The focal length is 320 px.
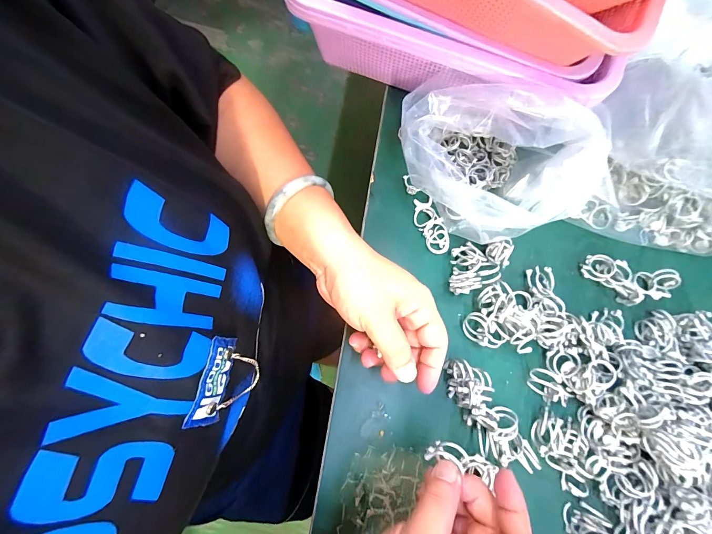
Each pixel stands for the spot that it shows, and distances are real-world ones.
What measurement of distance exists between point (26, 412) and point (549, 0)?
14.36 inches

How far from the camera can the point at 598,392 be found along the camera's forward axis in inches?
10.91

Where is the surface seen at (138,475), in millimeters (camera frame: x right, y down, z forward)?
(-109, 104, 160)

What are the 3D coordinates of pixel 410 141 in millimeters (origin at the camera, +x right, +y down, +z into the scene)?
(48, -111, 281)

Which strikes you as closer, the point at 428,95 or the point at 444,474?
the point at 444,474

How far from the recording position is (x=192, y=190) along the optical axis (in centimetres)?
18.8

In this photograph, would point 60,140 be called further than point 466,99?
No

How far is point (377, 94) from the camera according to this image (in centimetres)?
131.0

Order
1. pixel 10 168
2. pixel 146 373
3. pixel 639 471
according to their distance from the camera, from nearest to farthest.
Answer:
pixel 10 168 → pixel 146 373 → pixel 639 471

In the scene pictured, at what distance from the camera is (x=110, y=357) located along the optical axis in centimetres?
15.5

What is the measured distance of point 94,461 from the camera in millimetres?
147

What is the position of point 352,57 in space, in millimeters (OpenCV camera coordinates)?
(-3, -206, 314)

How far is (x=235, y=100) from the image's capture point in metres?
0.264

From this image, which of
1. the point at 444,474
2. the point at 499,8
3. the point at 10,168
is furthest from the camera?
the point at 499,8

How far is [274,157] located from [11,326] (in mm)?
193

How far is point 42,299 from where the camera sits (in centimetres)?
13.3

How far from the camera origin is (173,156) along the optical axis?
179mm

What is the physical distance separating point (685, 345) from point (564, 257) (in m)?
0.129

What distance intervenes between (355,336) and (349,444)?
9.9 centimetres

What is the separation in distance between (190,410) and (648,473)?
35.7 centimetres

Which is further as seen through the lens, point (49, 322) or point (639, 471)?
point (639, 471)

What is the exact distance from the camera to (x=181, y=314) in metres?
0.174
